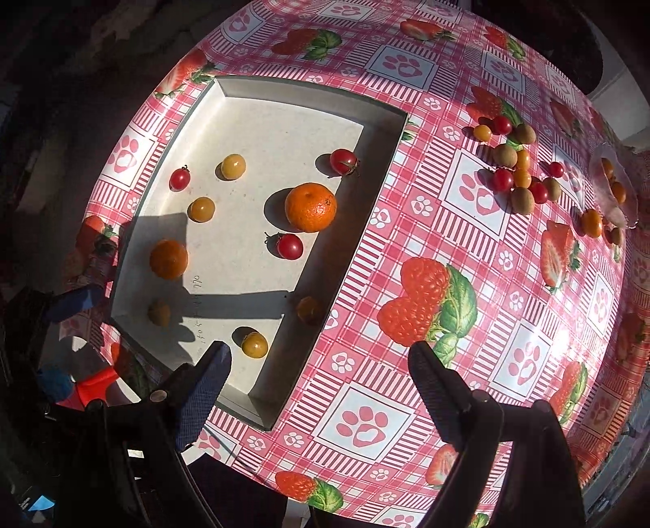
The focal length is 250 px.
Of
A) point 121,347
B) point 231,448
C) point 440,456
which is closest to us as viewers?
point 440,456

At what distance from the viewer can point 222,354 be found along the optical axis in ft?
0.336

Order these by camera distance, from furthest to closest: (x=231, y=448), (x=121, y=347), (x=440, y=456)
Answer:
(x=121, y=347) > (x=231, y=448) > (x=440, y=456)

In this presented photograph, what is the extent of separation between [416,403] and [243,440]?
6.91 inches

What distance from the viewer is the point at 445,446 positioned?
0.187 meters

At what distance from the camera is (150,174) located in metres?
0.227

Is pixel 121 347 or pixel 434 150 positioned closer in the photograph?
pixel 434 150

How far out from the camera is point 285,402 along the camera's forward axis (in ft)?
0.573

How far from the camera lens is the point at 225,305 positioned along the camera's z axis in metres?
0.213

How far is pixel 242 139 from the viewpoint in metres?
0.219

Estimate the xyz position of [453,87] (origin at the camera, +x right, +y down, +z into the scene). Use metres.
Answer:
(0.157, -0.222, 0.197)

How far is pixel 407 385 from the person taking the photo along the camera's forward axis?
0.641ft

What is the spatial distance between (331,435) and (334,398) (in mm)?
41

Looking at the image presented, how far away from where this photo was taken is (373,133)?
0.670ft

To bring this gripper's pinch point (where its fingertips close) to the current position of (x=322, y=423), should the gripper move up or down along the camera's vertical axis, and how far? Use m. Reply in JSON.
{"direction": "down", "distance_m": 0.099}

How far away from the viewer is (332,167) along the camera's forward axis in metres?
0.207

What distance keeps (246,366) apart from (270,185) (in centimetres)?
16.6

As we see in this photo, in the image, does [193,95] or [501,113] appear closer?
[501,113]

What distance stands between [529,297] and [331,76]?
31.4cm

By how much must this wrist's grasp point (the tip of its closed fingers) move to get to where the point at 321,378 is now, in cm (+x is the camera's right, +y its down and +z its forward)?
(0.1, 5.2, 7.6)

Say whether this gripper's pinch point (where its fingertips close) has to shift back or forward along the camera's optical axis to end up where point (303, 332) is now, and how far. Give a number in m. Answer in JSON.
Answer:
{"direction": "forward", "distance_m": 0.075}

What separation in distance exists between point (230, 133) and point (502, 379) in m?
0.377

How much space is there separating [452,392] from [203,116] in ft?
1.045

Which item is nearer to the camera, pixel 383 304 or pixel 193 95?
pixel 383 304

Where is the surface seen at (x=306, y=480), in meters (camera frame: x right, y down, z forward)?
(-0.014, 0.215, 0.200)

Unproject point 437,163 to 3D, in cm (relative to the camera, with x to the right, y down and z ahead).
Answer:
(11.2, -10.7, 19.9)

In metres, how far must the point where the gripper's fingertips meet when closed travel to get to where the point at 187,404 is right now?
0.076
